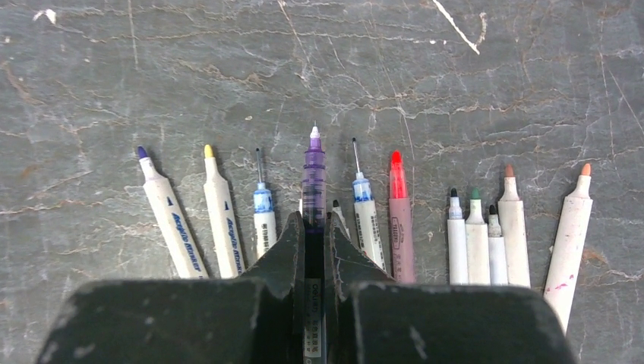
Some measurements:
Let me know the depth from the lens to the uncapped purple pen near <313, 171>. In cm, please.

13.6 cm

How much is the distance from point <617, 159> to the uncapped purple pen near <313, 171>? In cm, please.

18.6 cm

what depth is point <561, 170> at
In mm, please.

190 mm

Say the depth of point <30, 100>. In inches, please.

7.0 in

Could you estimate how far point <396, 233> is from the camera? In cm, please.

17.9 cm

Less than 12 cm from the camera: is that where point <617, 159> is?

no

